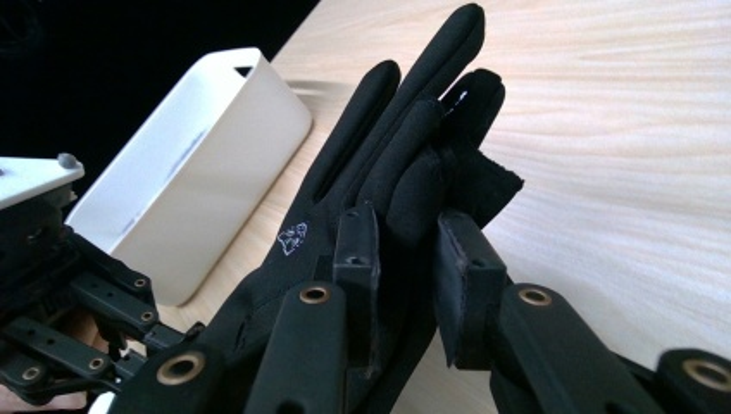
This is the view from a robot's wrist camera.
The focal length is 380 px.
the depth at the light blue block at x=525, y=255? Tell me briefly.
This image doesn't seem to have a light blue block in it.
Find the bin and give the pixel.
x=188, y=163
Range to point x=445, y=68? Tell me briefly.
About 97 mm from the camera.
